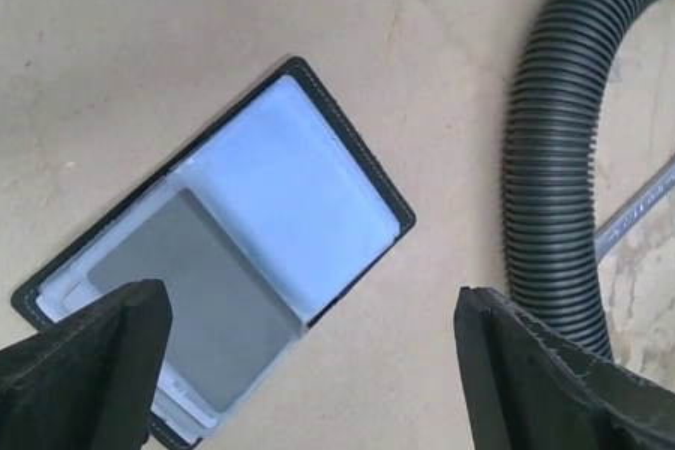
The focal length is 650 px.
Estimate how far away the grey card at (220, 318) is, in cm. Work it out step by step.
True size: about 8.6 cm
Opposite edges: (135, 231), (268, 368)
Apparent size = sqrt((268 - 135)^2 + (368 - 231)^2) = 191 px
Depth = focal length * true size / apparent size = 650 * 8.6 / 191 = 29.3 cm
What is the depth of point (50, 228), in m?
0.256
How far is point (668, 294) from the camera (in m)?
0.444
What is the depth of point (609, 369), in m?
0.093
